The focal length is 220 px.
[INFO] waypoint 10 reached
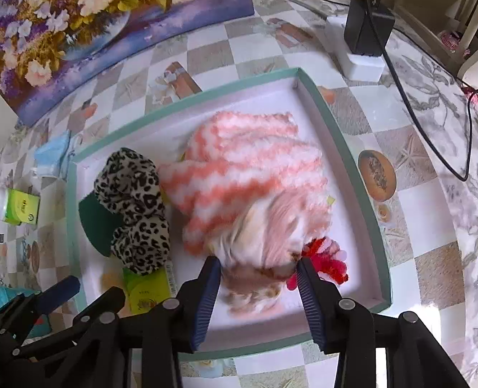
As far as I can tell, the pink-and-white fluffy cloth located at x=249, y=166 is 14.5 cm from the camera.
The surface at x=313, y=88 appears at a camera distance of 18.7 cm.
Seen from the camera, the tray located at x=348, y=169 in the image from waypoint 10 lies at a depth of 16.7 cm.
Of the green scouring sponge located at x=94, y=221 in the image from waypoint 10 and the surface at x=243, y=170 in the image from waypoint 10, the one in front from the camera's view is the surface at x=243, y=170 in the image from waypoint 10.
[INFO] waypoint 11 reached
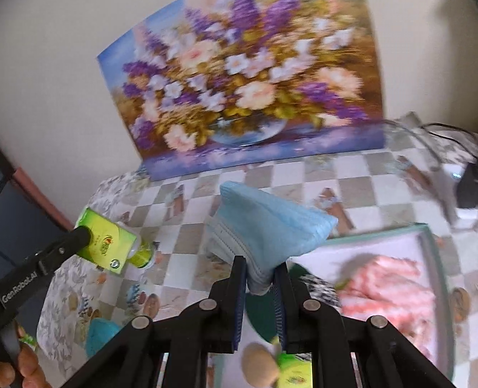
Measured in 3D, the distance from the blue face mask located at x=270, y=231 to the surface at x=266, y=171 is 33.9 cm.
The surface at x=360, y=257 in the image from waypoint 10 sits 16.1 cm from the camera.
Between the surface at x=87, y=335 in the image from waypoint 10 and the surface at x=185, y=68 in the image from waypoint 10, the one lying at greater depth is the surface at x=185, y=68 in the image from waypoint 10.
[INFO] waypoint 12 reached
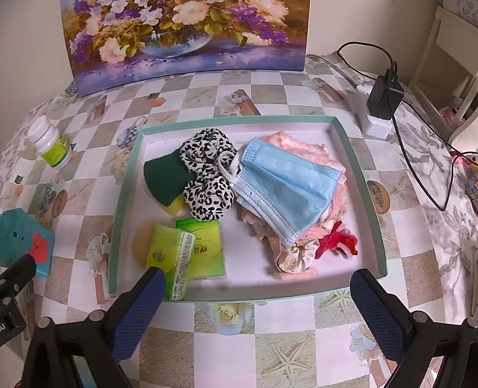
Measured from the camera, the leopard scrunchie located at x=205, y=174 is 22.7 cm away.
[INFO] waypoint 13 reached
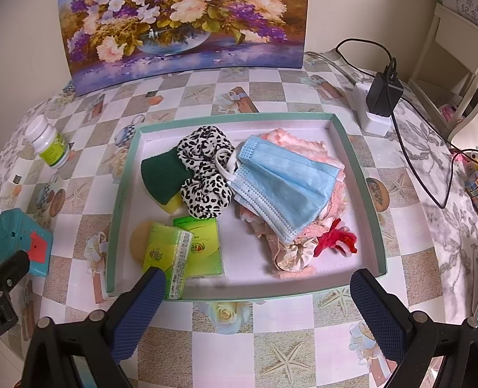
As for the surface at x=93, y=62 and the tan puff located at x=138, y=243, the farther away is the surface at x=93, y=62.
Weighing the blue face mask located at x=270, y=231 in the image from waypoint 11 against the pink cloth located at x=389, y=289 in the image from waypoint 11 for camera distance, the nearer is the blue face mask.
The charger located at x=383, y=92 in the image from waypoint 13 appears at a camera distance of 25.8 cm.
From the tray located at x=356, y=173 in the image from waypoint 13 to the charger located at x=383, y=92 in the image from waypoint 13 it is 15.0 cm.
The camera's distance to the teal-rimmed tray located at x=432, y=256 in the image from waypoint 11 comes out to 20.2 cm.
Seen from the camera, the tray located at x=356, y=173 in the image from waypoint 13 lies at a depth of 24.6 cm.
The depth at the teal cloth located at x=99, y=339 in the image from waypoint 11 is 23.0 cm.
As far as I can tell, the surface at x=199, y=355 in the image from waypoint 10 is 14.5 cm from the camera.
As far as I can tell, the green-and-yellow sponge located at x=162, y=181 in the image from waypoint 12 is 24.8 cm from the camera.
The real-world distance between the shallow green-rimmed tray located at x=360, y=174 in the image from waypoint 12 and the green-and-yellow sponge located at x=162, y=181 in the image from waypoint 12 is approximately 23.9 cm.
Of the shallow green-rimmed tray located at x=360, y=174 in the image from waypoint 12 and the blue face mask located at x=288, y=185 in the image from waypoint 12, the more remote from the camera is the shallow green-rimmed tray.
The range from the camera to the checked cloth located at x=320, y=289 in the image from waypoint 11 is 20.9 cm.
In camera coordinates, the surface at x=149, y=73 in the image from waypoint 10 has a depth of 27.6 cm.
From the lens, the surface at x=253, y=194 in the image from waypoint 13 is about 20.4 cm away.
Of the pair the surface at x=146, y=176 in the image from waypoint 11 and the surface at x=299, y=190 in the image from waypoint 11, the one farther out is the surface at x=146, y=176 in the image from waypoint 11.
